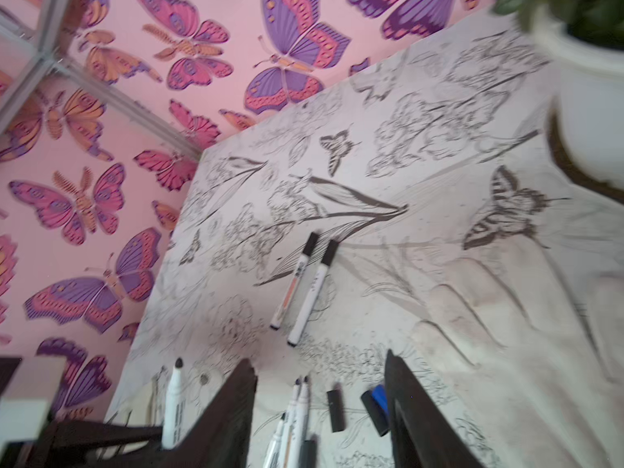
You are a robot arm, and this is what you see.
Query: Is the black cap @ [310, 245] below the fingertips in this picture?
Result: No
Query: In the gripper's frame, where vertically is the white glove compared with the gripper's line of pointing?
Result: Down 10.6 cm
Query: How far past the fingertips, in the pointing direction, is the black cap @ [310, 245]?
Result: 27.4 cm
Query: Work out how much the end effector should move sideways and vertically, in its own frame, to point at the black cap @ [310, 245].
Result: Left 1.5 cm, down 12.1 cm
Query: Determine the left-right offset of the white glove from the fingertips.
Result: Right 17.1 cm
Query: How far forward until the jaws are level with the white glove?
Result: 5.5 cm
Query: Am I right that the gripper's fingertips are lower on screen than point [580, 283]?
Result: Yes
